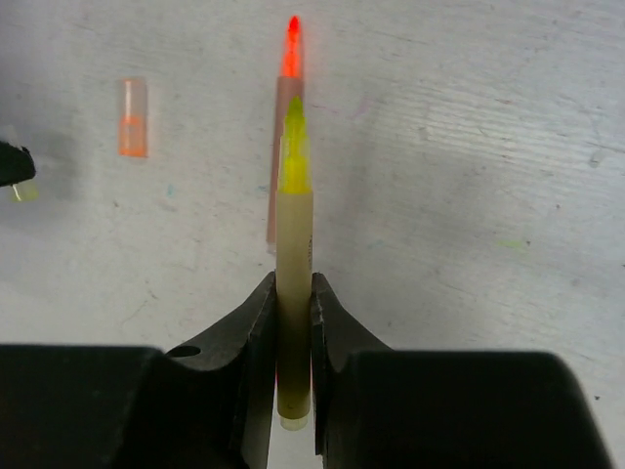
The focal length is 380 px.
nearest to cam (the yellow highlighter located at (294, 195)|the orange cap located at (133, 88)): the yellow highlighter
